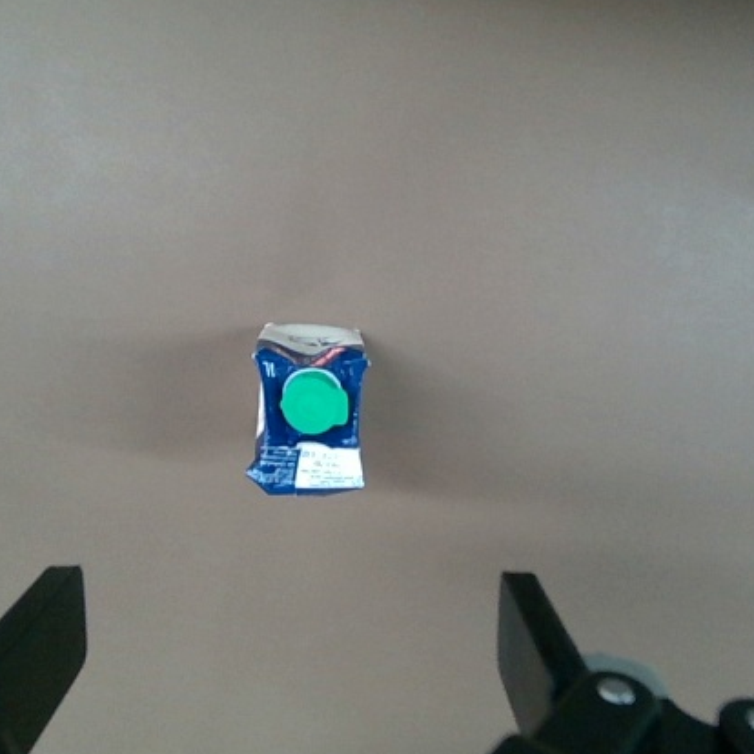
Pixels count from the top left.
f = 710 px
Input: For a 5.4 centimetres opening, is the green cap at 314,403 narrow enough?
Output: yes
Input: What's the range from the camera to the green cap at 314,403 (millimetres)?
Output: 360 millimetres or so.
